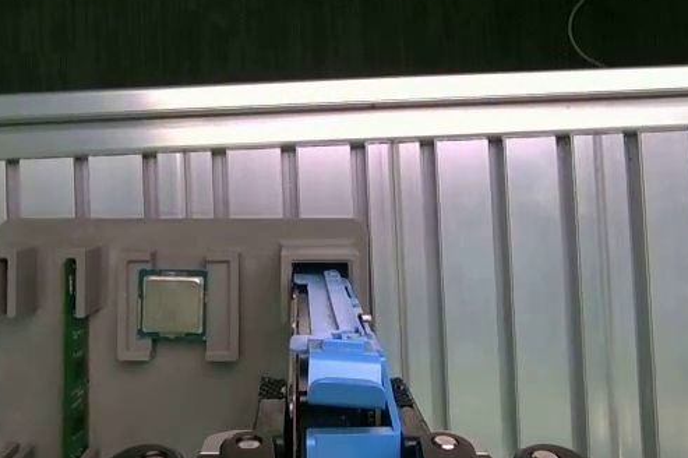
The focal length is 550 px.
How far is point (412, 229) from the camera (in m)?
0.315
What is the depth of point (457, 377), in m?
0.312
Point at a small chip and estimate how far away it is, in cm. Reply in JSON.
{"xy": [170, 293], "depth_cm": 29.3}
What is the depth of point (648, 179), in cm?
31.7
